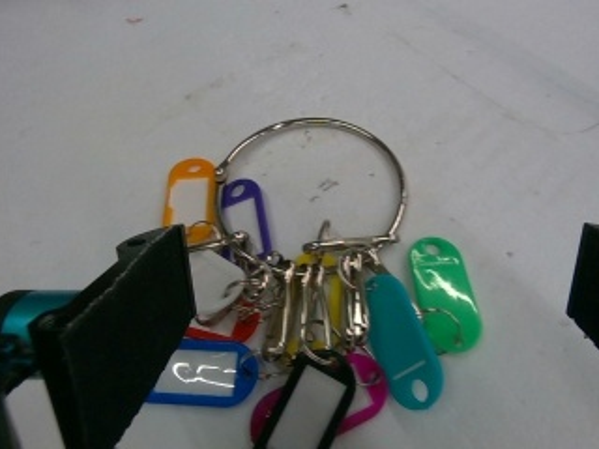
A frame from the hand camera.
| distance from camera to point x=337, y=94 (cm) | 21.9 |
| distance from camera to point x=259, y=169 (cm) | 19.7 |
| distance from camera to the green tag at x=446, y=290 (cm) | 15.0 |
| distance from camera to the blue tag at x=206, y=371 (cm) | 14.5 |
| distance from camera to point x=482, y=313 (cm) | 14.8 |
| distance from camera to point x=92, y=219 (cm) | 19.1 |
